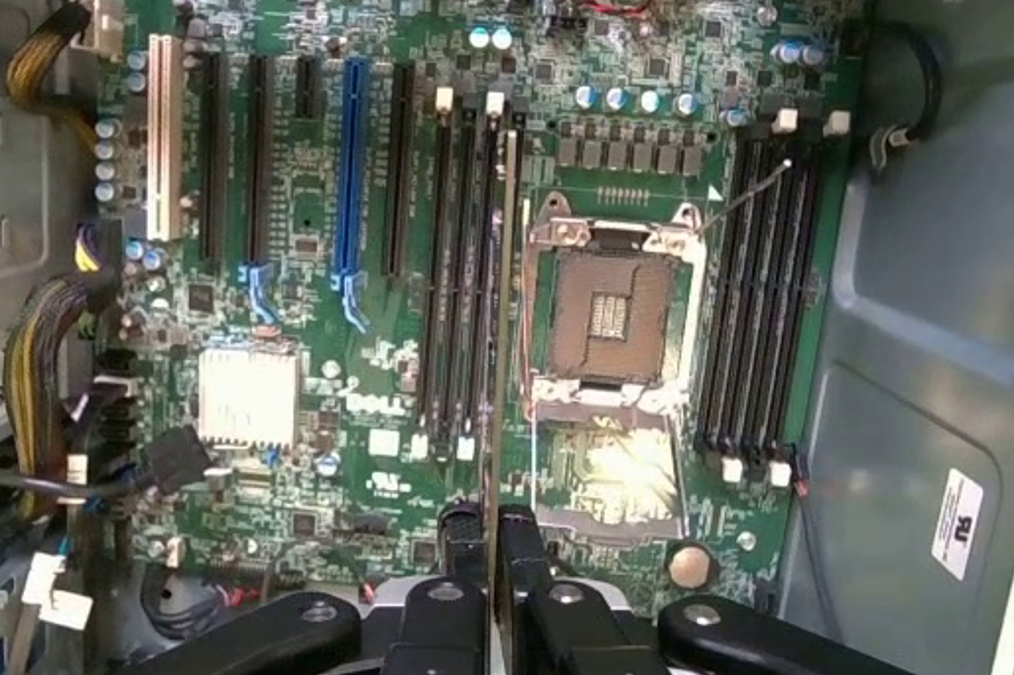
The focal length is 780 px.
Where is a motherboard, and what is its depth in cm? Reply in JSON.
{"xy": [339, 138], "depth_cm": 33.4}
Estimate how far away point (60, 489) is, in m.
0.283
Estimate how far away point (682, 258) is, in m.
0.329
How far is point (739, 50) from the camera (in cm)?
31.4
